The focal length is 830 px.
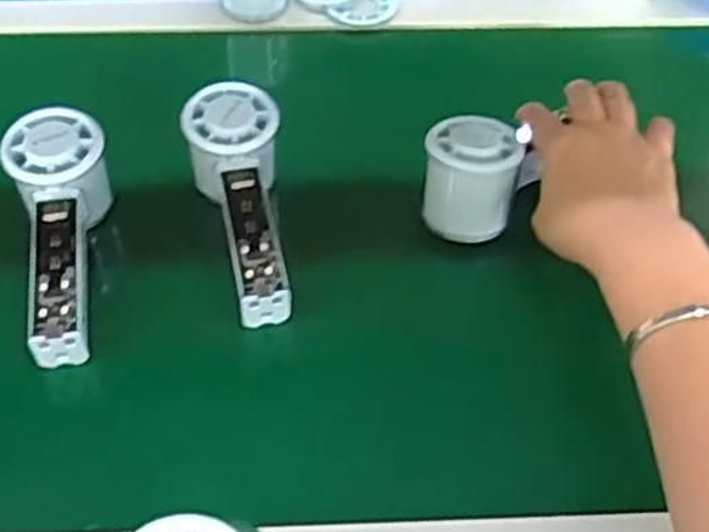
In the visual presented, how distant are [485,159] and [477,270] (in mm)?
87

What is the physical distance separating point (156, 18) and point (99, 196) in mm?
232

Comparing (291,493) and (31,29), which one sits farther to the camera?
(31,29)

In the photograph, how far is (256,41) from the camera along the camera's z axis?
683mm

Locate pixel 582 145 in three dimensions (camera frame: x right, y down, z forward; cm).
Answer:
(12.6, -6.7, 46.1)

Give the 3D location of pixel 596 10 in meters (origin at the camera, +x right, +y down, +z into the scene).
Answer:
(0.208, -0.220, 0.711)

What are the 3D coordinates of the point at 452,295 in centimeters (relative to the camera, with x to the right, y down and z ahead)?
(6.4, 1.9, 54.7)

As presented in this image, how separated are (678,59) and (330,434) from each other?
0.503 meters

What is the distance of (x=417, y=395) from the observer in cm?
56.0

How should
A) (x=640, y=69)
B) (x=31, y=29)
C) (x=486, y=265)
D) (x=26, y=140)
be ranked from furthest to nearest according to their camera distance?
(x=640, y=69), (x=31, y=29), (x=486, y=265), (x=26, y=140)

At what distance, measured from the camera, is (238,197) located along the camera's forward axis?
1.597 ft

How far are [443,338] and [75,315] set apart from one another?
23.6 cm

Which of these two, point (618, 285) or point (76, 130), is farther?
point (76, 130)

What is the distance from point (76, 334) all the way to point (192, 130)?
0.468 ft

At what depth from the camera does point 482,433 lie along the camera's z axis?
54.3 centimetres

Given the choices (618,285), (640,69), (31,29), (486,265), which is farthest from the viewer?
(640,69)

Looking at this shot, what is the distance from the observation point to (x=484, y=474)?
0.541 metres

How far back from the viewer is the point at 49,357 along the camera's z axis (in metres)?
0.443

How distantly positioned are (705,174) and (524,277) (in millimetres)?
449

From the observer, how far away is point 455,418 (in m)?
0.551

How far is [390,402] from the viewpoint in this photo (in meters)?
0.566

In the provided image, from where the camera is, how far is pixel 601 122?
492 millimetres
